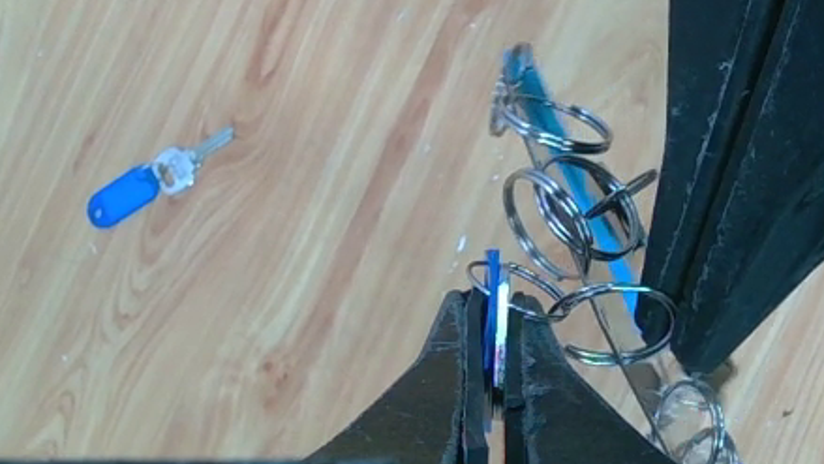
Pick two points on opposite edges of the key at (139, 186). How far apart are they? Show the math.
Physical size ~ 9.5 cm
Endpoints: (89, 213), (231, 140)
Size in the image = sqrt((231 - 89)**2 + (213 - 140)**2) = 160 px
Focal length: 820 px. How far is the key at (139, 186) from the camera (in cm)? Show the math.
Distance = focal length * physical size / size in the image = 820 * 9.5 / 160 = 48.7 cm
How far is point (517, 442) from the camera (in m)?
0.08
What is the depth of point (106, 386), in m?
0.46
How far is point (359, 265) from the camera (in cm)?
43.2
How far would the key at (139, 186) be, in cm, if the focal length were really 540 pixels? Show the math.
Distance = focal length * physical size / size in the image = 540 * 9.5 / 160 = 32.1 cm
